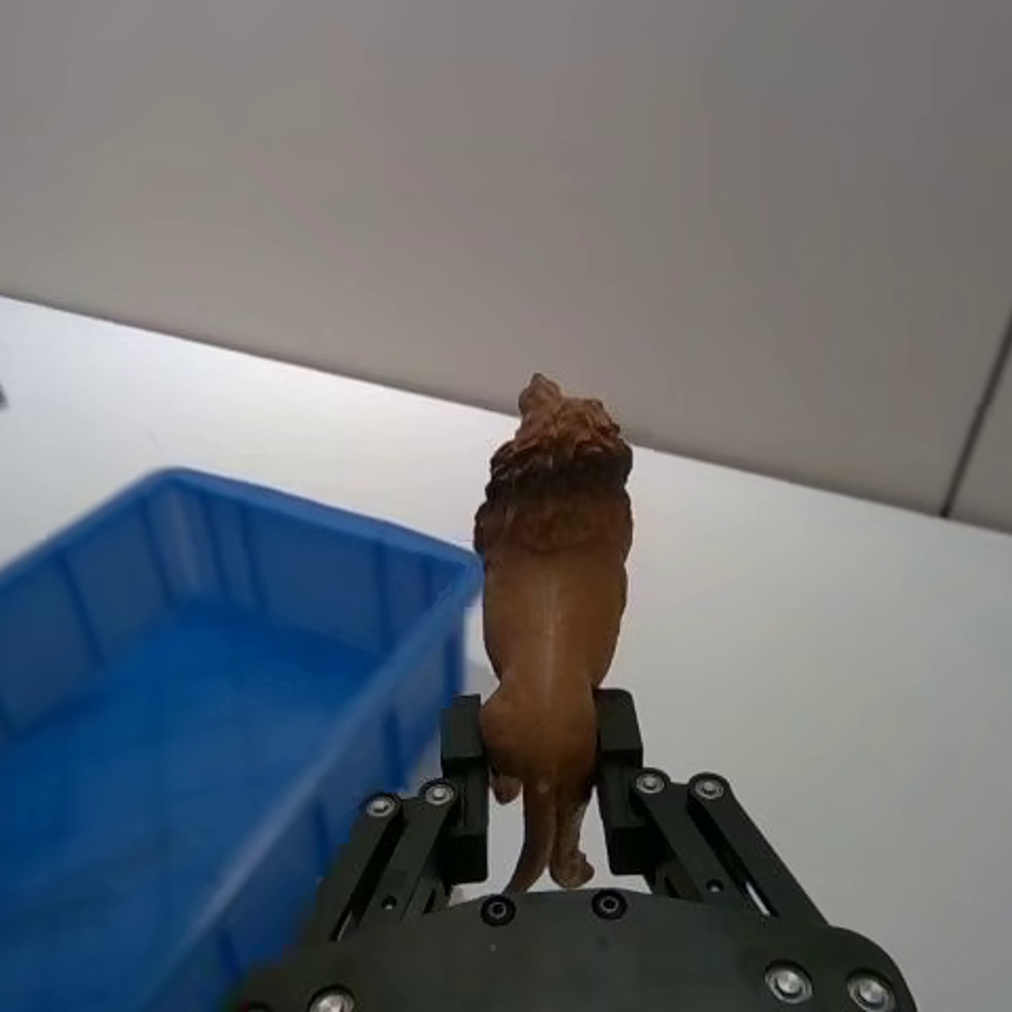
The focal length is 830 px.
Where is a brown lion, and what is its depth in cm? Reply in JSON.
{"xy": [559, 572], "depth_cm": 16.2}
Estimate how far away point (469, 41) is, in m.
0.488
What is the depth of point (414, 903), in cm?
11.8
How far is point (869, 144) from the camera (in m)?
0.429
